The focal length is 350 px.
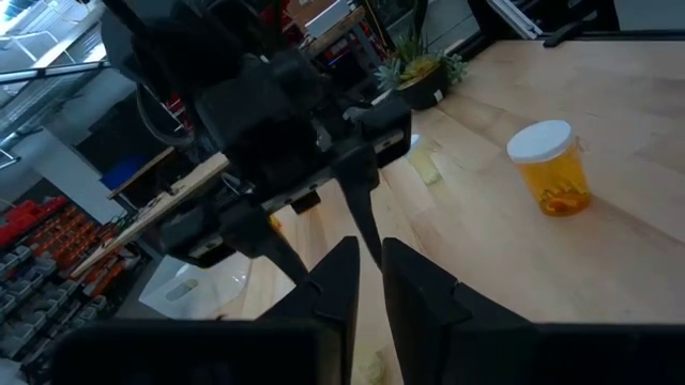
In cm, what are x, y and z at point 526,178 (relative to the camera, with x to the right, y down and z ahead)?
(14.5, -1.5, 27.6)

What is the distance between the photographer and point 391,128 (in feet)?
0.78

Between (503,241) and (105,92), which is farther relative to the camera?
(105,92)

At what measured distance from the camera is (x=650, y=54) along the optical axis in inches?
14.60

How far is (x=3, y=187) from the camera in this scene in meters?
4.10

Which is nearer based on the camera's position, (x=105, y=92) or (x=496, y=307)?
(x=496, y=307)

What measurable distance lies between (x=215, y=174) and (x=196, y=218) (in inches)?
91.34

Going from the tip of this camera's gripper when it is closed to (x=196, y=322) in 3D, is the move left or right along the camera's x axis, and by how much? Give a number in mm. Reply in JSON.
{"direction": "left", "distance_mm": 26}

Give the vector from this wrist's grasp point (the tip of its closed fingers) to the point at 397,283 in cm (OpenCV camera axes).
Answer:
(0.3, 0.3, -2.4)

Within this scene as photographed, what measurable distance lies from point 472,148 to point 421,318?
0.40 meters

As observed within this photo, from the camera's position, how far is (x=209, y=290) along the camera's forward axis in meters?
0.53

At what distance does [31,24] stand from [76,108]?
0.96 m

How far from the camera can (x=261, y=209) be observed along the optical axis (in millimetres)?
216

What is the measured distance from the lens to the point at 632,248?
0.739ft

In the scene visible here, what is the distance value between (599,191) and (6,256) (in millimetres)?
4700

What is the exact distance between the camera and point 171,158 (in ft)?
11.41

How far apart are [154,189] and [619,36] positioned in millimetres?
3902

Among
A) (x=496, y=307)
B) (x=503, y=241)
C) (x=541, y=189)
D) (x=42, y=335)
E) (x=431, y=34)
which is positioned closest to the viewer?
(x=496, y=307)

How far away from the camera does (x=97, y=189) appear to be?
4.45m

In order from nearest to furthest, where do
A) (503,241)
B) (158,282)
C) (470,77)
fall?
(503,241)
(158,282)
(470,77)

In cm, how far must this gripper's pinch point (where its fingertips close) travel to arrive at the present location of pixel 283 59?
13.1

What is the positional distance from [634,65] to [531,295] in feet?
1.02

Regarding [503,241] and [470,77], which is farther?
[470,77]

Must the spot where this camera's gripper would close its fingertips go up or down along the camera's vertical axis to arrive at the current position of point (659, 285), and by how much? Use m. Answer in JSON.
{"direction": "down", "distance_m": 0.033}

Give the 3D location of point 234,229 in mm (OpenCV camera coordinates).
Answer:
(-68, 20, 212)

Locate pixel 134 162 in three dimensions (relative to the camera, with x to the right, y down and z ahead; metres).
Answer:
(-2.166, -0.354, 3.531)

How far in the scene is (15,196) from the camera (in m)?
4.13
